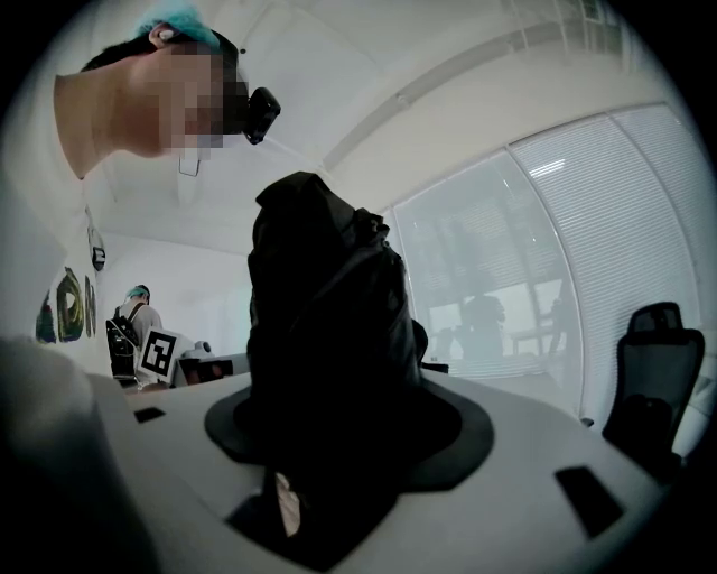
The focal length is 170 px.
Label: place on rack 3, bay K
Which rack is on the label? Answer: Rack 3
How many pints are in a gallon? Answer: 8 pints
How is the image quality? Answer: Soft, with dark fisheye edges
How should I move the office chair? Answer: Hold its backrest and push gently
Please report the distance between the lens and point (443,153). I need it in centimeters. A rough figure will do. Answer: 121
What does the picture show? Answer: A fisheye view of an office-like room with a bulky black object on a pale table, a person leaning in at the upper left, and another person in the background.
